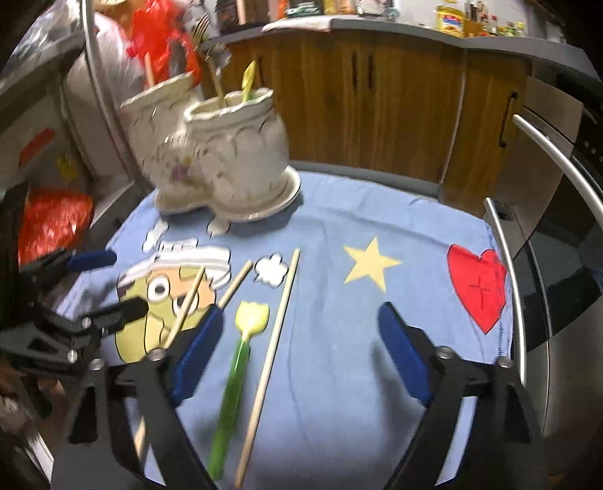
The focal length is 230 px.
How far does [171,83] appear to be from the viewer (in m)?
0.144

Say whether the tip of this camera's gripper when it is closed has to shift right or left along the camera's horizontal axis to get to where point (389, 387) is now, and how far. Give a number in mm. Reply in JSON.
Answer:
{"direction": "right", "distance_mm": 56}

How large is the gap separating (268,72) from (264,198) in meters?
0.922

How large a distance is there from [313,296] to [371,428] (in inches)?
4.12

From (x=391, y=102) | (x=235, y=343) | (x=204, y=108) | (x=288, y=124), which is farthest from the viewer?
(x=288, y=124)

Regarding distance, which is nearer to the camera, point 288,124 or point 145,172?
point 145,172

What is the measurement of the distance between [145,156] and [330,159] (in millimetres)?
989

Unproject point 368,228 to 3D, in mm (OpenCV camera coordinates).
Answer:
(64, -18, 207)

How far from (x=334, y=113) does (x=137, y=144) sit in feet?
2.935

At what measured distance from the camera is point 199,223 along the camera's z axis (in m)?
0.239

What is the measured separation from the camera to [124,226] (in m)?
0.248

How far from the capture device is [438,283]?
0.163 metres

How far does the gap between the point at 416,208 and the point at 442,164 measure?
87.7 cm

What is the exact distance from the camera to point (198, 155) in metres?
0.165

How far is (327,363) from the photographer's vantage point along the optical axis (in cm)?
13.6

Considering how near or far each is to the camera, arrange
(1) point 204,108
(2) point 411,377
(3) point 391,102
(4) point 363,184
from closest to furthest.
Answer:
(2) point 411,377 → (1) point 204,108 → (4) point 363,184 → (3) point 391,102

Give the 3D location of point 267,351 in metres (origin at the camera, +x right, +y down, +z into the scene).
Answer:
(-0.021, 0.069, 0.143)

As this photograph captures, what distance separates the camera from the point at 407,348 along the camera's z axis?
77 mm

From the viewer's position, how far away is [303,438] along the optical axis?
104 millimetres

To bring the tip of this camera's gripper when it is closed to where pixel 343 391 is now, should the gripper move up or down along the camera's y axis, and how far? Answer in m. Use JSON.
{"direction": "down", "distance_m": 0.052}

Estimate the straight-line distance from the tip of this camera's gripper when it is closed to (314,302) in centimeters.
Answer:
4.1

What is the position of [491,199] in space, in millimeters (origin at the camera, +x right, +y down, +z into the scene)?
(434, -108, 380)

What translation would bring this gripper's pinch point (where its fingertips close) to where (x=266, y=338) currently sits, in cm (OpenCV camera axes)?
(-2.4, 2.7, 2.3)

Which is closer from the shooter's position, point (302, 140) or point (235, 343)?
point (235, 343)

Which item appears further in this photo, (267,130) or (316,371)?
(267,130)

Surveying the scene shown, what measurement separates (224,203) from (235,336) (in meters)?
0.119

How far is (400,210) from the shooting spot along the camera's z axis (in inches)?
8.52
